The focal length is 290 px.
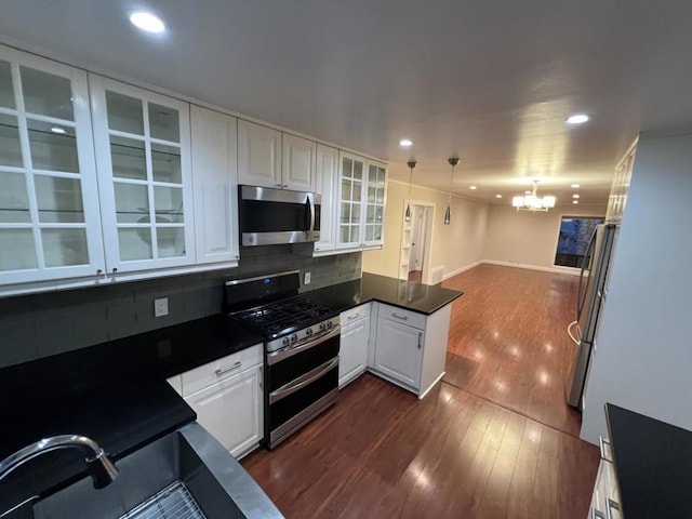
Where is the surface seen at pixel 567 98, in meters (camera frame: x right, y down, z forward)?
(1.10, -0.80, 1.46)

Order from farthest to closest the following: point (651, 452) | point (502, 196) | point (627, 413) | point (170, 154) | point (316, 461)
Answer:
point (502, 196) → point (316, 461) → point (170, 154) → point (627, 413) → point (651, 452)

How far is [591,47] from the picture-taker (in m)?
1.01

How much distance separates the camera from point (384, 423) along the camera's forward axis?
245cm

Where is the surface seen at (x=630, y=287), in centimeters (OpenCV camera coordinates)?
(201, 19, 206)

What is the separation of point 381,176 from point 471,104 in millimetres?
1758

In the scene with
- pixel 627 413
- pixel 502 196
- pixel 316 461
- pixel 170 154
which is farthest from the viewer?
pixel 502 196

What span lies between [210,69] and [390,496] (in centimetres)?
255

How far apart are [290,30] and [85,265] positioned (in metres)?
1.39

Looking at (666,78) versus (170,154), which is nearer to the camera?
(666,78)

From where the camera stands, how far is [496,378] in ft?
10.5

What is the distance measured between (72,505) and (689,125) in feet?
11.2

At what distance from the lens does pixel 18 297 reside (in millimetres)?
1444

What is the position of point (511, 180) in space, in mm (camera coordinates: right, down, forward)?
(2495, -1195, 4398)

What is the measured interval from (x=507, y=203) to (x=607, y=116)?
29.2 ft

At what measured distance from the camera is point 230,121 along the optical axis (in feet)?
6.20

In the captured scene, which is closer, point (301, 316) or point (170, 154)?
point (170, 154)

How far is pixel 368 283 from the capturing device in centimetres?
353

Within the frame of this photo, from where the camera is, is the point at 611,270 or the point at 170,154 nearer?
the point at 170,154

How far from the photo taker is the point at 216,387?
5.71ft

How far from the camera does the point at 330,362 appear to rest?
96.8 inches

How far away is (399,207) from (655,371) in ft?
12.6

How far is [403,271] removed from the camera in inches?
235
